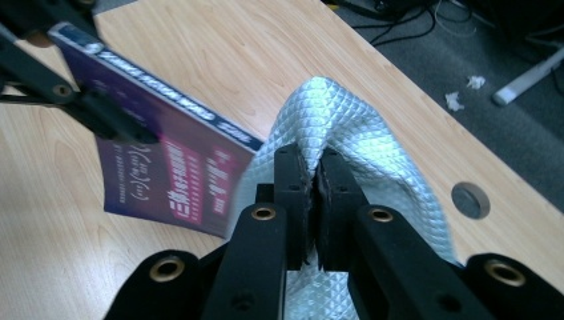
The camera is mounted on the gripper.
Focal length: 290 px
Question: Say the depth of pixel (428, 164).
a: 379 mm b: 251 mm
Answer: a

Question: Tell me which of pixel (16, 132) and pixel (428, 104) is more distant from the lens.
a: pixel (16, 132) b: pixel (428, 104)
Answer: b

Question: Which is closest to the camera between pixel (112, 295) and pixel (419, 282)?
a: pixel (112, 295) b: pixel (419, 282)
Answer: b

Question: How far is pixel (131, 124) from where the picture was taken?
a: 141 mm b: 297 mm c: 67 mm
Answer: a

